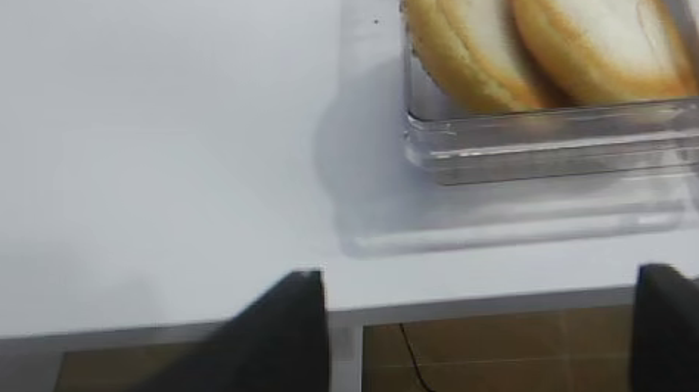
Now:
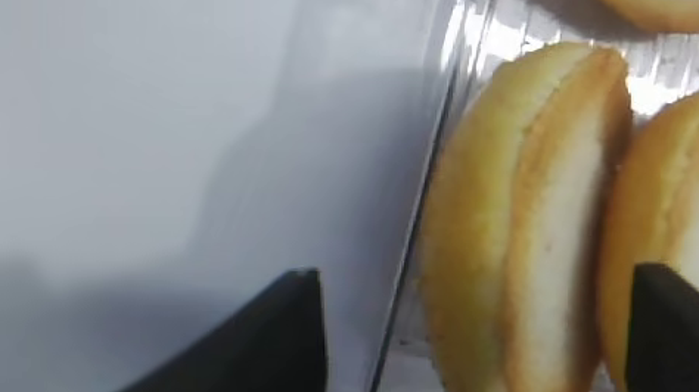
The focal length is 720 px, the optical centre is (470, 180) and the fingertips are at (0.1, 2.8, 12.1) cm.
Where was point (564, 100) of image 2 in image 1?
out of view
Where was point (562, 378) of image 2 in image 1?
[512, 66]
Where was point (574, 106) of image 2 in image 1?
out of view
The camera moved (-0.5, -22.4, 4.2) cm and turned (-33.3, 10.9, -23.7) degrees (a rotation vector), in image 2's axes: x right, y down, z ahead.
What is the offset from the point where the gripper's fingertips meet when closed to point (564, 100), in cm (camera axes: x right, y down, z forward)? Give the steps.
In image 1: out of view, so can't triangulate
Estimated depth: about 14.9 cm
Right of the camera = (x - centre x) * depth / focal length = (564 - 470) * 14.9 / 720 = 1.9 cm
Down from the camera = (y - centre y) * depth / focal length = (100 - 180) * 14.9 / 720 = -1.7 cm
From the fingertips = (right, down, depth) - fingertips = (1.9, -1.7, 14.9) - (0.1, 2.8, 12.1) = (1.8, -4.5, 2.8) cm
If I closed now, would that point be between the fingertips? no
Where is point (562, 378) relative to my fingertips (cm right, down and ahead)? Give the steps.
In image 1: (512, 66)
Lens distortion: small
With the camera's turn undone = (512, 66) rotated by (33.3, -10.9, 23.7) degrees = (529, -453)
Shift in y = -453 - 378 = -831 px
Pixels from centre = -453 - 180 = -633 px
Depth = (focal length * move down - pixels from centre * move ahead) / shift = (720 * (-22.4) - (-633) * 4.2) / (-831) = (-16128 - (-2658.6)) / (-831) = -13469.4 / (-831) = 16.2 cm
Right of the camera = (x - centre x) * depth / focal length = (562 - 470) * 16.2 / 720 = 2.1 cm
Down from the camera = (y - centre y) * depth / focal length = (378 - 180) * 16.2 / 720 = 4.5 cm
From the fingertips = (right, down, depth) - fingertips = (2.1, 4.5, 16.2) - (0.1, 2.8, 12.1) = (2.0, 1.7, 4.1) cm
If I closed now, would that point be between the fingertips? no
